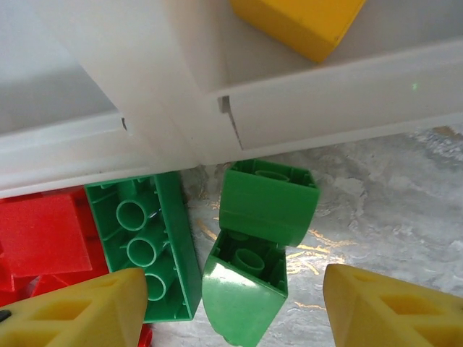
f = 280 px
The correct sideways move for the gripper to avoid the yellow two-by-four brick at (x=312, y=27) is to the left.
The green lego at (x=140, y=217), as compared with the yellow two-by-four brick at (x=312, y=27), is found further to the left in the image.
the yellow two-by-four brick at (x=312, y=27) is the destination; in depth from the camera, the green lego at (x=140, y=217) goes closer
